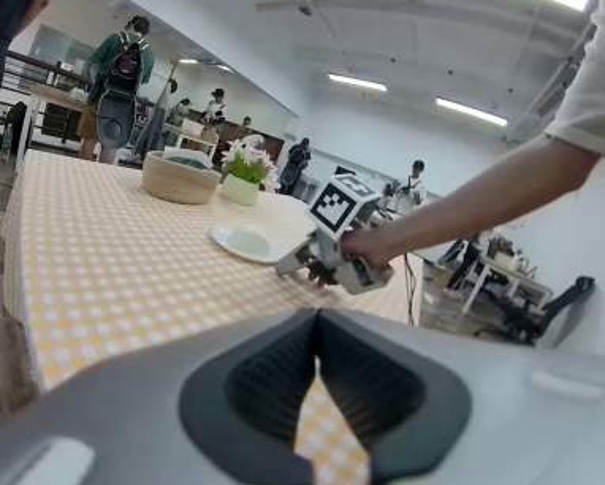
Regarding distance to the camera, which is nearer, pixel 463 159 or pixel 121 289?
pixel 121 289

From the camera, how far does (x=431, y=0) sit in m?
1.731

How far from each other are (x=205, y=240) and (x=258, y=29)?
4845mm

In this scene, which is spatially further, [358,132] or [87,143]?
[358,132]

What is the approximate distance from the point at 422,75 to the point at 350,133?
204.0 cm

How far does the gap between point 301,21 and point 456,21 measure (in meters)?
2.686

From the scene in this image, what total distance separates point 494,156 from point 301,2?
4.743m

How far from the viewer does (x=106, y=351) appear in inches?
6.21

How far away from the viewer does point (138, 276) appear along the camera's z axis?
0.254 meters

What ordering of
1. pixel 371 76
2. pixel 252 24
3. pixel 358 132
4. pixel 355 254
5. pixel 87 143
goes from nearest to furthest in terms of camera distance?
pixel 355 254 → pixel 87 143 → pixel 252 24 → pixel 371 76 → pixel 358 132

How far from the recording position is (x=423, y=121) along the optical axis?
14.255ft

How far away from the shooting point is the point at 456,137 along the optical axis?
4138mm

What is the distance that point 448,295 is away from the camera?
332.3 cm

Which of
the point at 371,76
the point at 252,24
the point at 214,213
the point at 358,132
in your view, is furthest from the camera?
the point at 358,132

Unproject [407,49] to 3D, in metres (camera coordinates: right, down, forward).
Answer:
(1.748, -3.066, 2.889)

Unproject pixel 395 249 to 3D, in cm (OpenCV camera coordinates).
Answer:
(12.8, 1.3, 32.4)

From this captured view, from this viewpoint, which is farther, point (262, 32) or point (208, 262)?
point (262, 32)

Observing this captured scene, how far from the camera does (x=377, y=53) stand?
328.4cm

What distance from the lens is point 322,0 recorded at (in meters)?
2.420

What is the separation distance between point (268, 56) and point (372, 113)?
8.614ft

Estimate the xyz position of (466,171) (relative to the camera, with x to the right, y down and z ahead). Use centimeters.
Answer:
(340.4, -133.2, 419.7)

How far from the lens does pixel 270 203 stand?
3.176ft

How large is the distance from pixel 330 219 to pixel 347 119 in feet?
18.182
